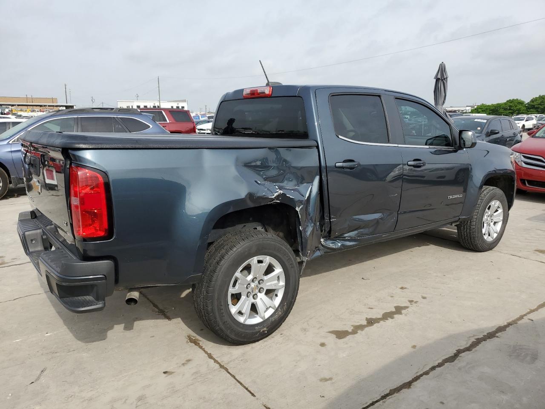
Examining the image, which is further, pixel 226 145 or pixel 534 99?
pixel 534 99

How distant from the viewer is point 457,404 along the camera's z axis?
94.2 inches

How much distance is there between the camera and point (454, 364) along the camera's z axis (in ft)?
9.05

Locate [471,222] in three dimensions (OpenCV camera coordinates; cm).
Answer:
(230, 21, 480)

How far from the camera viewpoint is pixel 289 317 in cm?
344

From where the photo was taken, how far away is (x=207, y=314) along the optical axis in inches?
109

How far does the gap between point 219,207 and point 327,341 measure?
1298mm

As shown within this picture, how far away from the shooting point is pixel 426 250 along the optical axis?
16.9 ft

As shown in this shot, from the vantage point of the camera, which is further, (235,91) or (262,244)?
(235,91)

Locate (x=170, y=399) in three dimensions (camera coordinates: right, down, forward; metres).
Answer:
(-0.60, 1.15, 2.45)

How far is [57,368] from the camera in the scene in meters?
2.75

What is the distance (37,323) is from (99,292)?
1337 millimetres

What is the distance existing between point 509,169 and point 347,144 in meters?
2.75

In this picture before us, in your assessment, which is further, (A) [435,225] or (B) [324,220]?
(A) [435,225]

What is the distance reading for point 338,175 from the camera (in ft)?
11.1

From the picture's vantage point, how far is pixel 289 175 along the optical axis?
3100 mm

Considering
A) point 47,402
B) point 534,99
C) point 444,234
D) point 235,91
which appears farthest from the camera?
point 534,99

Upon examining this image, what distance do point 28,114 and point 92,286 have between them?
3561 centimetres

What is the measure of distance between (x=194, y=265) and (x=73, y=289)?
2.37 ft

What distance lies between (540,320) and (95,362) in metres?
3.41

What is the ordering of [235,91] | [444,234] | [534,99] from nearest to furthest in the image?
[235,91] < [444,234] < [534,99]

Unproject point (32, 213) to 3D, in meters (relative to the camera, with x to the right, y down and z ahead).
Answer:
(-2.00, 0.07, 3.46)

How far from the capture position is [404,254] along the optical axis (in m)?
5.00
